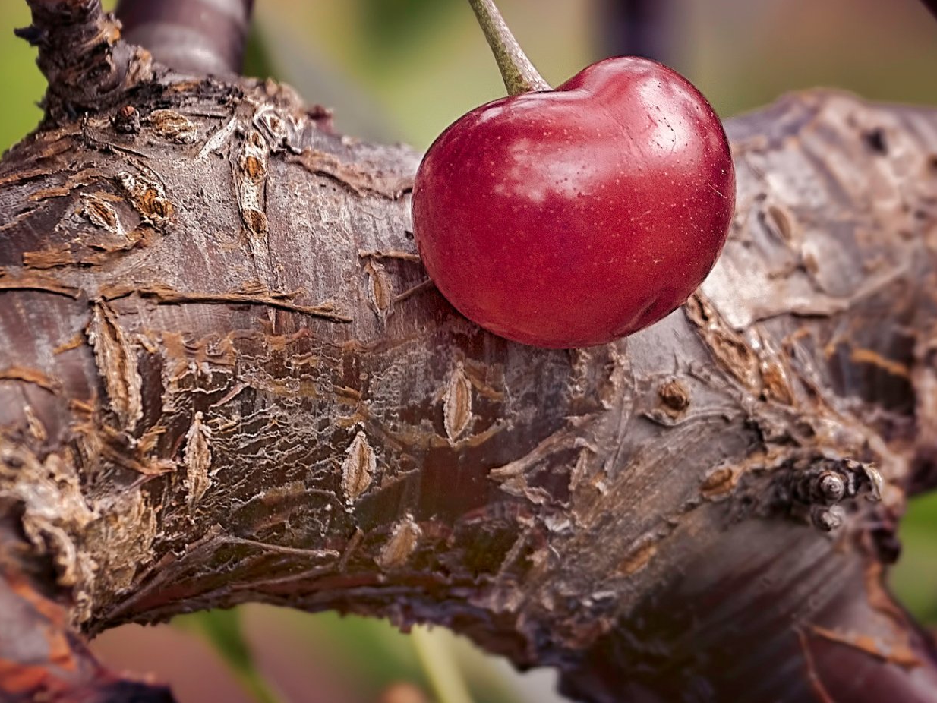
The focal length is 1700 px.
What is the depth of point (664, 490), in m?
0.139
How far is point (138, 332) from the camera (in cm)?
12.0
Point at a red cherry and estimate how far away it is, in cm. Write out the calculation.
Position in the image: (578, 206)
Edge pixels: (427, 268), (727, 143)
Size in pixels = sqrt((727 - 427)^2 + (268 - 143)^2) = 325 px
Actual size ≈ 2.2 cm
Depth = focal length * actual size / size in pixels = 1700 * 2.2 / 325 = 11.5 cm
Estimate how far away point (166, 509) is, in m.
0.121
